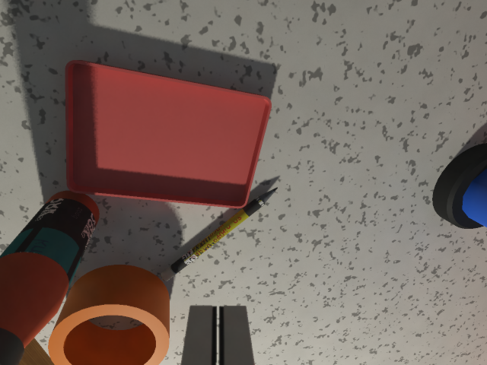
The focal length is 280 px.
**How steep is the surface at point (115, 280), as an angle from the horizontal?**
90 degrees

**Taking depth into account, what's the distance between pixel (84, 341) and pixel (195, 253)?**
137 mm

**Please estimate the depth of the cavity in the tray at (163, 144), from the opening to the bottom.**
10 mm

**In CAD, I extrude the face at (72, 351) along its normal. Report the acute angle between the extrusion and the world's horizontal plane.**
0 degrees

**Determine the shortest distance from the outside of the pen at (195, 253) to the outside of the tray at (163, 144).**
5 mm

